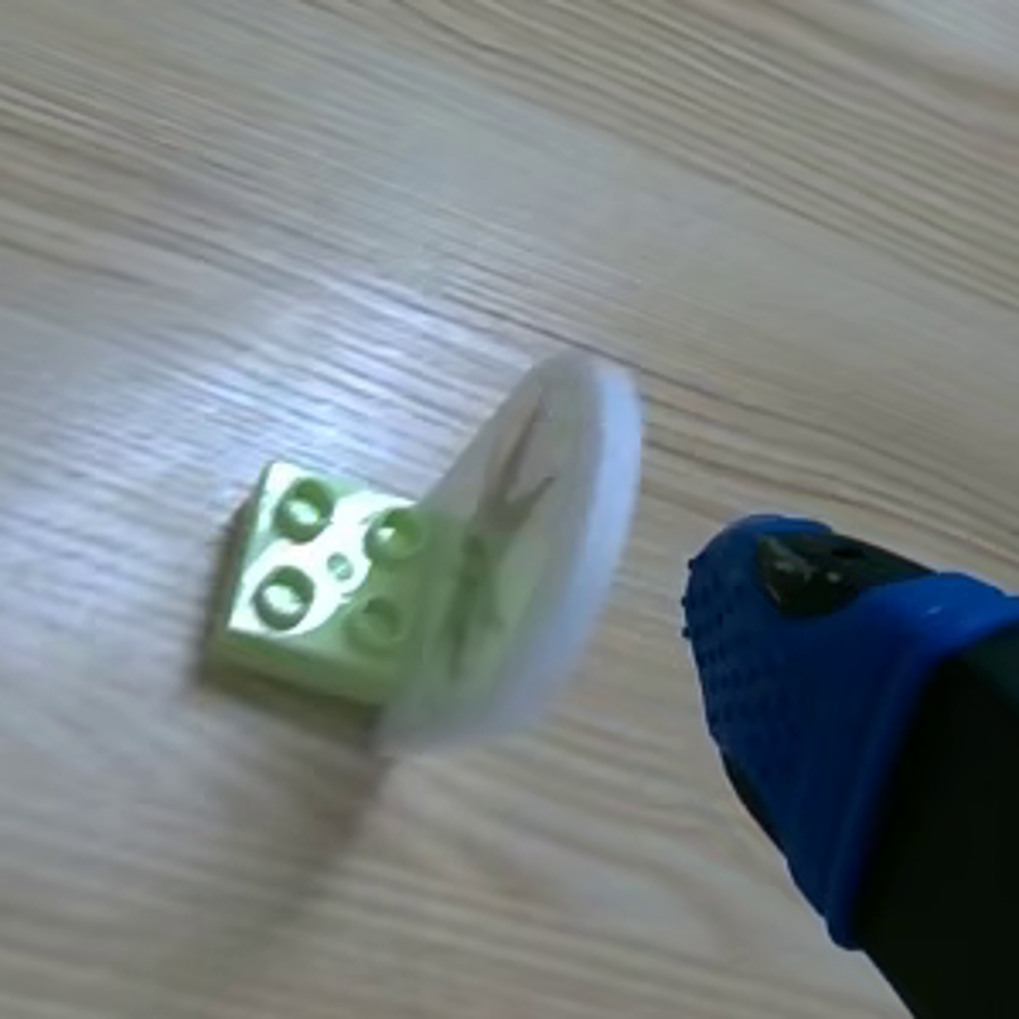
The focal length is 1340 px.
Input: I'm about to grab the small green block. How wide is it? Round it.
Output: Approx. 3 cm.
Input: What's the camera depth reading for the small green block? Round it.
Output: Approx. 23 cm.
